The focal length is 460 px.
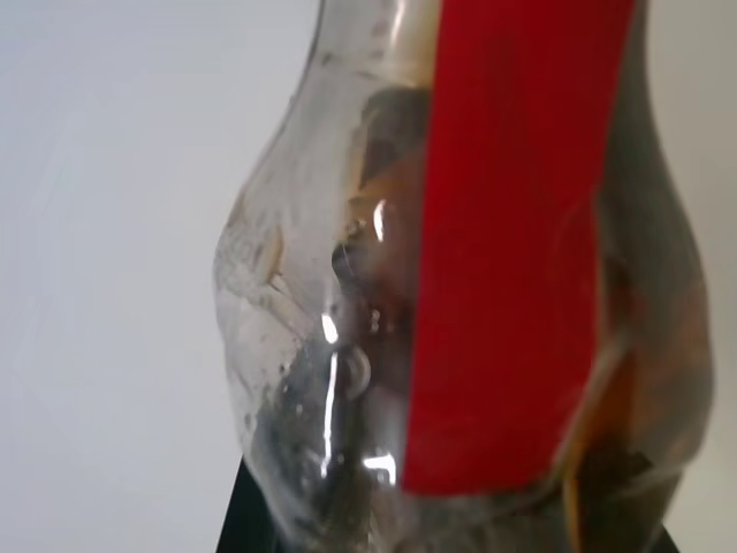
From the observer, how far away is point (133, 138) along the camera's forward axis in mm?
264

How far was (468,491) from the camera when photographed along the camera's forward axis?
62 mm

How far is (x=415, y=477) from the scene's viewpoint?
0.066m

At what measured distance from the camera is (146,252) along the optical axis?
272mm

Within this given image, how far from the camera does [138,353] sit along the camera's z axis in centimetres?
28.0
